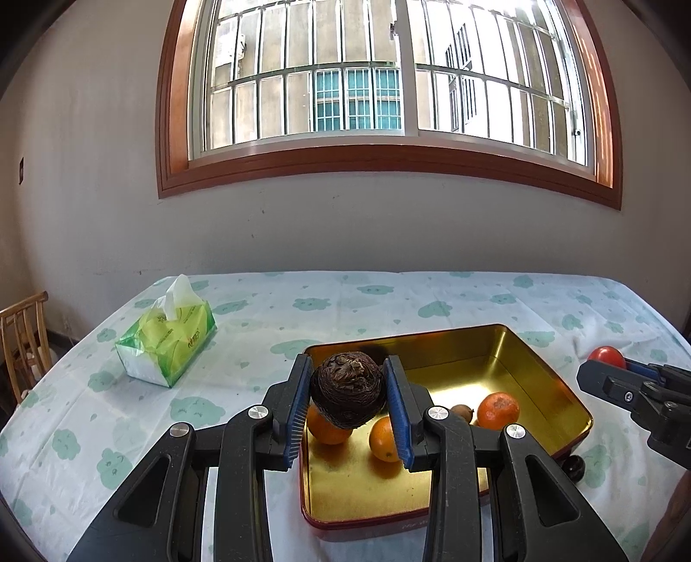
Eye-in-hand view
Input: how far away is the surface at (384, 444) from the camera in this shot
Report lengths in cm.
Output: 17.7 centimetres.
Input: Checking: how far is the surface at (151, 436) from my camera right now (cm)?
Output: 18.8 centimetres.
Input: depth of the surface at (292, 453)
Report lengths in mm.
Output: 72 millimetres.
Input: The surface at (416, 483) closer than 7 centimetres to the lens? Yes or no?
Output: No.
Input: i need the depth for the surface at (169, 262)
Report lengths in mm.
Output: 743 millimetres.
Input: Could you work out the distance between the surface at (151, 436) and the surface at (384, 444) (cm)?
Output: 23.2 centimetres.
